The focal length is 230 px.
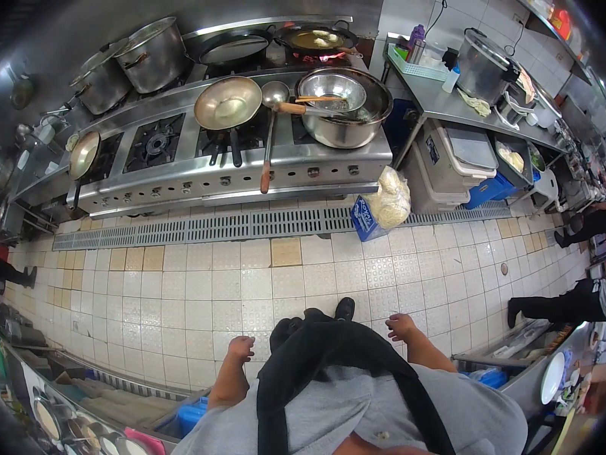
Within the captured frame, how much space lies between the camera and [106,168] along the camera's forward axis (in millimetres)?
809

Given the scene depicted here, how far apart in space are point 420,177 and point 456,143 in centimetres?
48.7

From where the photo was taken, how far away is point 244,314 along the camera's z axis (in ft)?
4.42

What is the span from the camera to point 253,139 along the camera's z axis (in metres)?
0.85

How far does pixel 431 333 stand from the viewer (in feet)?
4.16

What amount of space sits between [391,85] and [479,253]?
146.0cm

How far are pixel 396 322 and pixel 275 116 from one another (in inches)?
34.65

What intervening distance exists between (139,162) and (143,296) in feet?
3.41

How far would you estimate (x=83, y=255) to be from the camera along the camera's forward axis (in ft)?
4.53

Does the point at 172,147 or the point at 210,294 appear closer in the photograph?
the point at 172,147

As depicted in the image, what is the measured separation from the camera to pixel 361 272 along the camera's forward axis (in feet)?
4.73

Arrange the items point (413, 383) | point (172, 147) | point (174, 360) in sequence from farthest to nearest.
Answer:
point (174, 360), point (172, 147), point (413, 383)

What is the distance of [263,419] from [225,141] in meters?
0.88

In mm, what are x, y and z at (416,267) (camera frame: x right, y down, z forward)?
(776, 270, 1449)

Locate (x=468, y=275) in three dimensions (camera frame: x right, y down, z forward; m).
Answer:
(1.267, 0.358, 1.420)

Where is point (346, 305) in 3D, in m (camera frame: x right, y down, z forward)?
(0.266, 0.468, 1.343)

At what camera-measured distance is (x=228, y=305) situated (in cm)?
136.9

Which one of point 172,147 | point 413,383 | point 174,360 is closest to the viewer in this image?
point 413,383

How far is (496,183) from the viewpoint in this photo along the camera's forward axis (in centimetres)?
116.7

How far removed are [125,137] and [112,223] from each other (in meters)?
1.09

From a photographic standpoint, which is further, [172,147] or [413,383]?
[172,147]

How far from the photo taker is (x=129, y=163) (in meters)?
0.82
